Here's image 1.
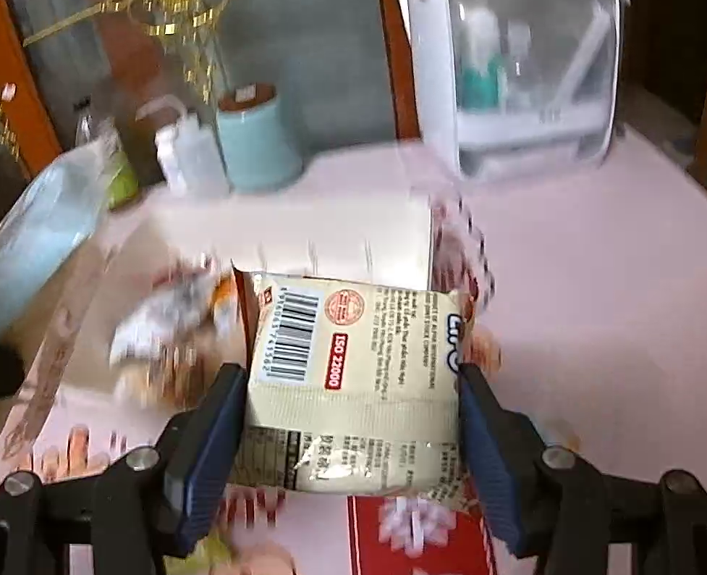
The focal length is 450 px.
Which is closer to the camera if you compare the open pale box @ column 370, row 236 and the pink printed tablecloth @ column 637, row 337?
pink printed tablecloth
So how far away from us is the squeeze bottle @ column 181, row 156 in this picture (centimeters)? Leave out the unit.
56
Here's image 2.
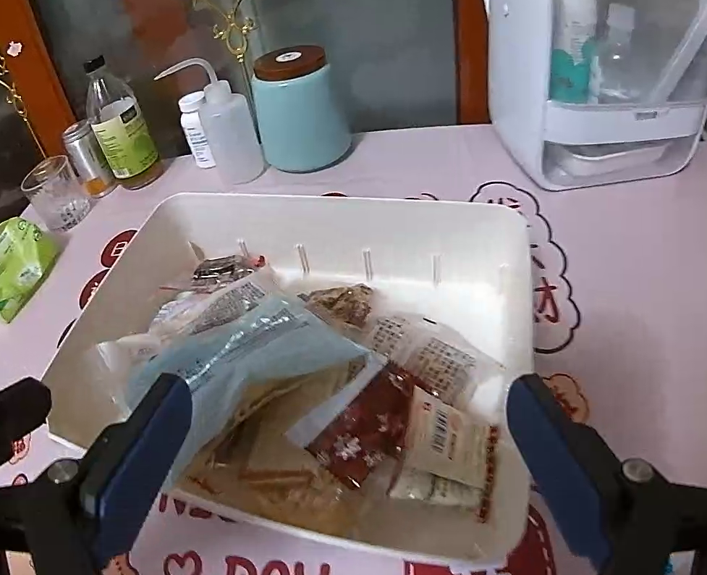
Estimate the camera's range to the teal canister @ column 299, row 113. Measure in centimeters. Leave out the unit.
46
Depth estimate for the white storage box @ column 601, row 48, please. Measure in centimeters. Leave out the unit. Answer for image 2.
33
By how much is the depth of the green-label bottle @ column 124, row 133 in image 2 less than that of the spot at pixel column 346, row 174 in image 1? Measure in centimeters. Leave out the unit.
11
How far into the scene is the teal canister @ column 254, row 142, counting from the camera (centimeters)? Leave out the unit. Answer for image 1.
56
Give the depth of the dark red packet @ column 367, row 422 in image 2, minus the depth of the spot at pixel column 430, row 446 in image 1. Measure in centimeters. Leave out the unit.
14
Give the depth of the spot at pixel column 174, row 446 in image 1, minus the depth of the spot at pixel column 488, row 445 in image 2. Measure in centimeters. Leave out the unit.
-18
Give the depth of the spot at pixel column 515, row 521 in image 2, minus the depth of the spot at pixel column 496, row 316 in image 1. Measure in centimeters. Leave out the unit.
-22
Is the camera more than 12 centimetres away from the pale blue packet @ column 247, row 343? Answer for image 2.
yes
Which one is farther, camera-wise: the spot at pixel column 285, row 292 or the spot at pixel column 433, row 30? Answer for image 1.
spot at pixel column 433, row 30
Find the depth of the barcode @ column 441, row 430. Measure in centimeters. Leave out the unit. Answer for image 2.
25
